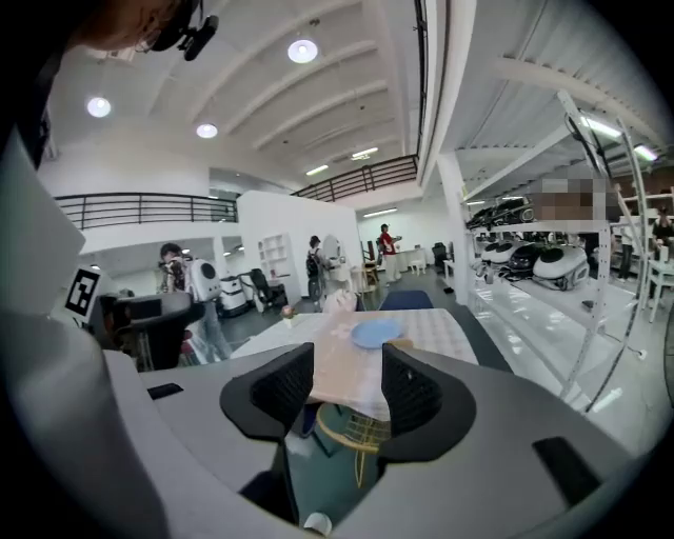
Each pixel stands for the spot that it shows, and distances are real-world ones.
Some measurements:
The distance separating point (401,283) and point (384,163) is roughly 3.7 m.
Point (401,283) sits 4.0 m from the camera.
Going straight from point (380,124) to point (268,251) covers 6.5 m.
